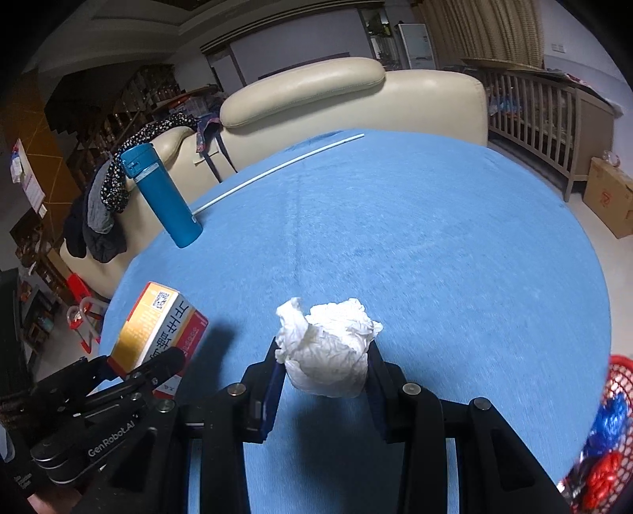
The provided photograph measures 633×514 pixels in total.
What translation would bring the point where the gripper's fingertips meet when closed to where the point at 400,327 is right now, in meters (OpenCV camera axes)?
(0.065, 0.005, 0.060)

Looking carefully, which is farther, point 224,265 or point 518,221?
point 224,265

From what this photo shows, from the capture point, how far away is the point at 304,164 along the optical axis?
1.702ft

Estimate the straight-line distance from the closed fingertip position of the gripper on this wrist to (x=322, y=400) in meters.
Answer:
0.066

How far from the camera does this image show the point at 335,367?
0.092 metres

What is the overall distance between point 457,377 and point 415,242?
0.152m

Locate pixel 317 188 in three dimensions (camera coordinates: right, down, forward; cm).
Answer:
(-0.4, -15.6, 40.7)

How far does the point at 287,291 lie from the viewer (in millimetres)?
254

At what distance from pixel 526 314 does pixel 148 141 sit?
3.621 feet

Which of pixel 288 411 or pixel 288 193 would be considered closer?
pixel 288 411

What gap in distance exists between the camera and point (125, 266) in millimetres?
1052

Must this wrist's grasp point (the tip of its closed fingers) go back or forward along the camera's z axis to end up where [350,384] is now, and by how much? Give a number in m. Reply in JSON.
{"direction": "back", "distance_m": 0.035}

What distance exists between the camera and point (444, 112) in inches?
21.62

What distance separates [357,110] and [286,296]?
63.2 centimetres

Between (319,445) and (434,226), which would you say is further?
(434,226)

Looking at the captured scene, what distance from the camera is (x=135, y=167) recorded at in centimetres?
27.9

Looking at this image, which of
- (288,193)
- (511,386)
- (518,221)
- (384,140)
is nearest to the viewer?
(511,386)

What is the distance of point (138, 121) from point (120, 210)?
3.031 meters

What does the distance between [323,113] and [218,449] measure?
0.766 meters

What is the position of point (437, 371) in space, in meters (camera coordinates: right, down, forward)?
(0.087, 0.069, 0.155)

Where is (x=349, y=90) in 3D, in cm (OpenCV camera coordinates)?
(8.4, -53.2, 54.0)

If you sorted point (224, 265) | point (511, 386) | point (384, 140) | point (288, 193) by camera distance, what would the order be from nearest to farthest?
point (511, 386) → point (224, 265) → point (288, 193) → point (384, 140)

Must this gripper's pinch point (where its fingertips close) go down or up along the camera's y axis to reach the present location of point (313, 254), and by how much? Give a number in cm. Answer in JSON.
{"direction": "up", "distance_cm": 6.4}

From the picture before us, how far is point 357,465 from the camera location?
0.125 metres

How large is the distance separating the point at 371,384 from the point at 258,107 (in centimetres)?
73.8

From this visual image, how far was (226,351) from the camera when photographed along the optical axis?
22.0 centimetres

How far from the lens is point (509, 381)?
127 mm
